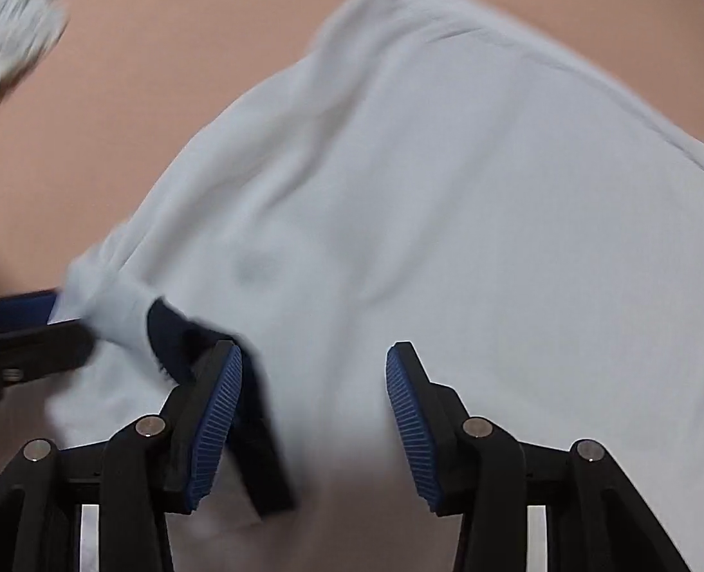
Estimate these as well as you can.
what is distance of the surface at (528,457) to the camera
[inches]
2.9
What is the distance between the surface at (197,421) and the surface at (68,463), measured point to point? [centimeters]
3.1
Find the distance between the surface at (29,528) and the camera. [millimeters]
41
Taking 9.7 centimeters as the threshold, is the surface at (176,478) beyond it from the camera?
nope
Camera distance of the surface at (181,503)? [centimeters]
6.1
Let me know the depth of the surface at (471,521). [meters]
0.057
